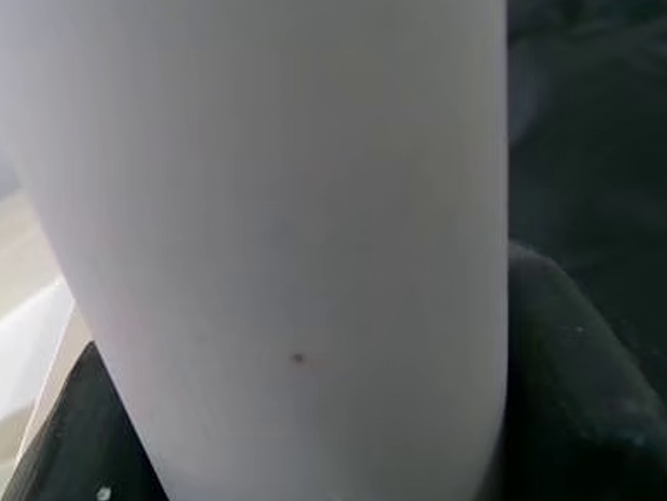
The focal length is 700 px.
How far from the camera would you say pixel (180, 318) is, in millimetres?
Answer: Around 53 mm.
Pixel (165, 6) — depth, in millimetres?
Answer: 48 mm from the camera.
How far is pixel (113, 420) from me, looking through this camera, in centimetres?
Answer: About 6.3 cm from the camera.
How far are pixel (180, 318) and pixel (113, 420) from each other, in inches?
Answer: Around 0.7 in, point to point.
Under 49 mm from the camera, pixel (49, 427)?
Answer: no
